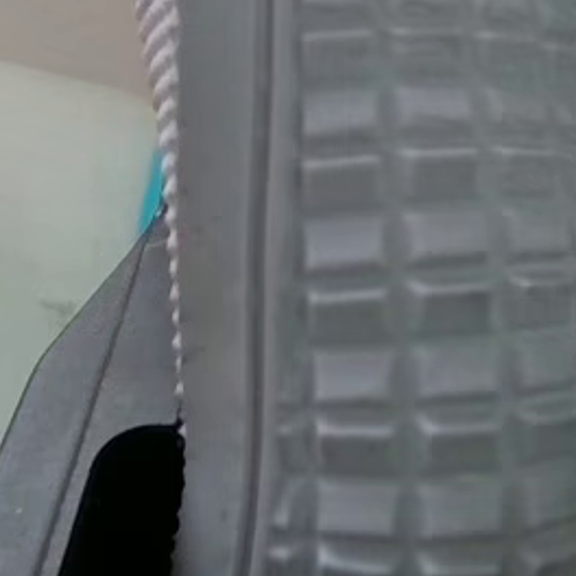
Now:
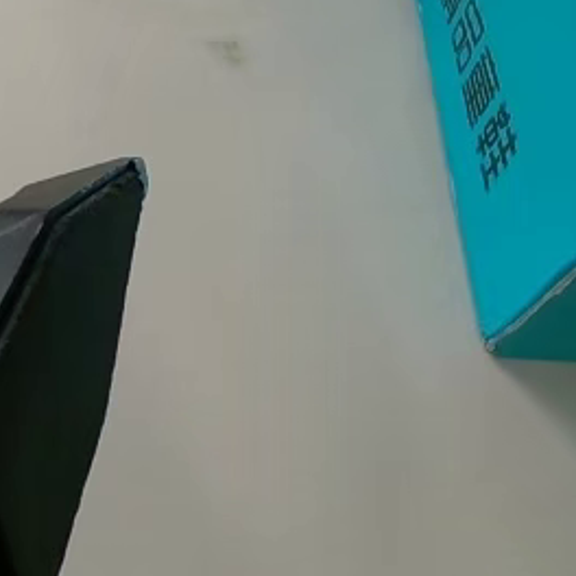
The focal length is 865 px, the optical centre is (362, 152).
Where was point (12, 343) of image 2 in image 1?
on the gripper
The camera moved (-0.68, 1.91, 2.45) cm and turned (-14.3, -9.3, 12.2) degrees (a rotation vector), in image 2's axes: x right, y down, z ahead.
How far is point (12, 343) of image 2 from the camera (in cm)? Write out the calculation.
In image 1: it moves with the camera, so can't triangulate
Estimated depth ~ 6.7 cm
